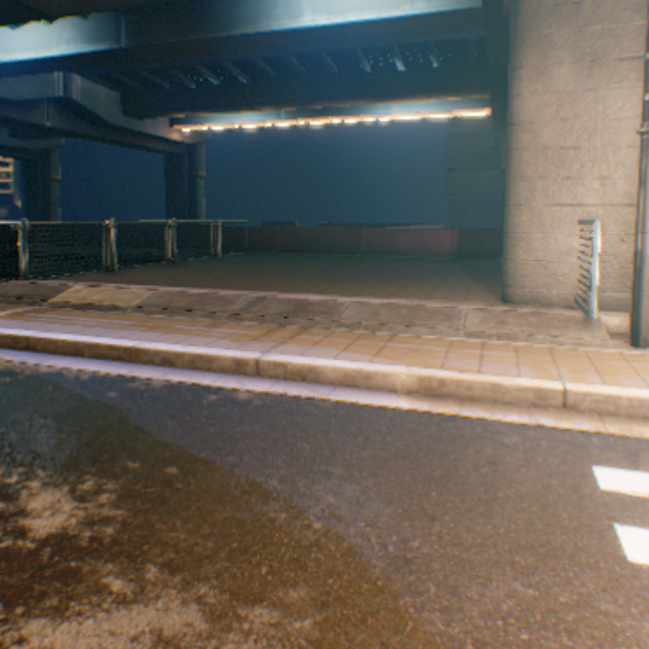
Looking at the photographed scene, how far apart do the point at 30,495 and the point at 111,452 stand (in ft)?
2.17

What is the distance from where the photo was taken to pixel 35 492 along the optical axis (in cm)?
334

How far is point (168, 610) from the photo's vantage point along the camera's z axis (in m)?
2.43

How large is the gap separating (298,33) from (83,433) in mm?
17844

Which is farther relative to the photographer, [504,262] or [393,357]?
[504,262]

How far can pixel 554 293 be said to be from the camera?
812cm

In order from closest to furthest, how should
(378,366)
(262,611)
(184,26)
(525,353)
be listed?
(262,611), (378,366), (525,353), (184,26)

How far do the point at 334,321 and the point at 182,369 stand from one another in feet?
7.50

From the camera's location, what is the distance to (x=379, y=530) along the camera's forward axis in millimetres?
3063

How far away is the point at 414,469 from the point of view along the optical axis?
12.4 ft

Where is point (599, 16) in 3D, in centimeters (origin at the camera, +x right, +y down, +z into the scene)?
(373, -421, 727)

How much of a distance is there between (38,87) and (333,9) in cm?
1754

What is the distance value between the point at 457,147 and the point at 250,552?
48.9 meters

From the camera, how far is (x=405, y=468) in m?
3.79

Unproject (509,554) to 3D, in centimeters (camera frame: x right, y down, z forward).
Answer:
(89, 110, 289)

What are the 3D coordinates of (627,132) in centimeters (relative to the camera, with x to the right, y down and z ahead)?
(409, -264, 745)

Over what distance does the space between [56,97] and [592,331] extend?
29.7m

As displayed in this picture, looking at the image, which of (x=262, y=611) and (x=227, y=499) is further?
(x=227, y=499)

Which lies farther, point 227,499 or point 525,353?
point 525,353

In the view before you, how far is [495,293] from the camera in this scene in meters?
9.47

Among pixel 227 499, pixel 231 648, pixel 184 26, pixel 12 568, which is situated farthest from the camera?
pixel 184 26

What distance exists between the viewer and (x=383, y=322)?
7260mm

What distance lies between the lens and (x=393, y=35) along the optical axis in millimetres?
18533
